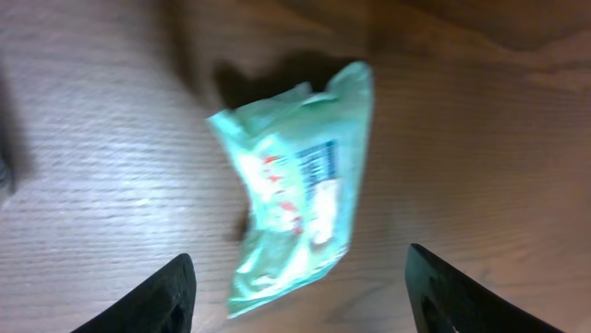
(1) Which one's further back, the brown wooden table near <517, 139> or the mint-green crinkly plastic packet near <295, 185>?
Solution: The brown wooden table is the farther one.
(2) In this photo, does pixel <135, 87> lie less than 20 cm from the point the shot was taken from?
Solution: Yes
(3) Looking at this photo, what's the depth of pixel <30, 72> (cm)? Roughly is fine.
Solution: It's about 10 cm away.
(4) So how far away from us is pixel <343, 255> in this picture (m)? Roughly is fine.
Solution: 0.22 m.
